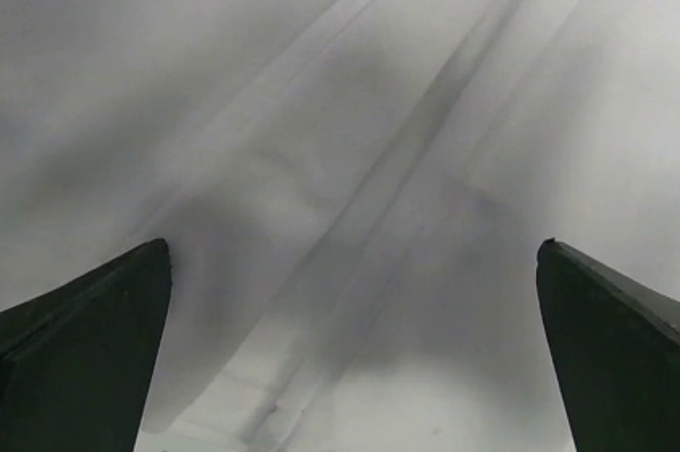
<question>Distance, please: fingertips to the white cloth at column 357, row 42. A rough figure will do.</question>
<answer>5 centimetres</answer>
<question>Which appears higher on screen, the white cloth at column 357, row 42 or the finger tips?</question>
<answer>the white cloth at column 357, row 42</answer>
